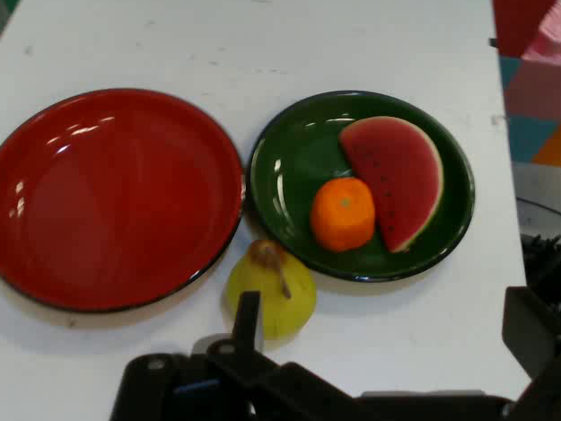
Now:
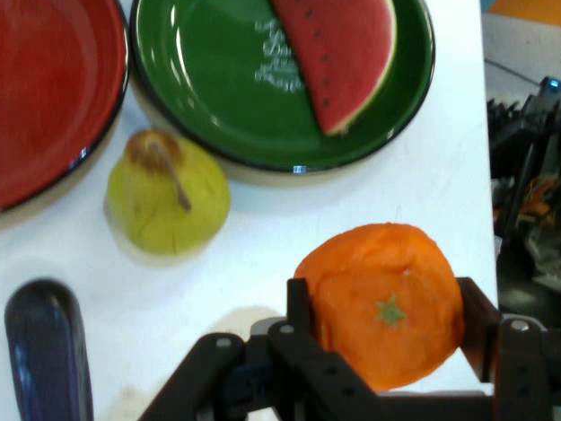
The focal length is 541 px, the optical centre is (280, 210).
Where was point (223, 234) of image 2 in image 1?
[310, 328]
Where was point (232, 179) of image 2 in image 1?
[318, 287]
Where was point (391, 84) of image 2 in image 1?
[442, 216]
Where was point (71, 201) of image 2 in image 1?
[197, 298]
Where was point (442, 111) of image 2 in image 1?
[485, 238]
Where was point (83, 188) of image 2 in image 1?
[206, 289]
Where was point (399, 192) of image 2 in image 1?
[453, 300]
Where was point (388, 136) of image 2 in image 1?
[440, 255]
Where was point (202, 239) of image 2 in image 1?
[297, 327]
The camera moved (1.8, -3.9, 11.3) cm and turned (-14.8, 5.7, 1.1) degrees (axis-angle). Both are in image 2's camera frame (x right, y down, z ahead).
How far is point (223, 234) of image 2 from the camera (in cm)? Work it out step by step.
Same point in image 1: (310, 328)
Lens distortion: small
Without the rotation = (310, 328) rotated by (14.8, -5.7, -1.1) degrees = (257, 186)
Shift in y = 186 - 234 = -48 px
Pixels from centre = 186 - 210 = -24 px
Depth = (focal length · move down - pixels from centre · move ahead) / shift = (541 · (-3.9) - (-24) · 11.3) / (-48) = (-2109.9 - (-271.2)) / (-48) = -1838.7 / (-48) = 38.3 cm
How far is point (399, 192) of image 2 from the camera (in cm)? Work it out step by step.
Same point in image 1: (453, 300)
Lens distortion: small
Without the rotation = (453, 300) rotated by (14.8, -5.7, -1.1) degrees = (394, 156)
Shift in y = 156 - 192 = -36 px
Pixels from centre = 156 - 210 = -54 px
Depth = (focal length · move down - pixels from centre · move ahead) / shift = (541 · (-3.9) - (-54) · 11.3) / (-36) = (-2109.9 - (-610.2)) / (-36) = -1499.7 / (-36) = 41.7 cm
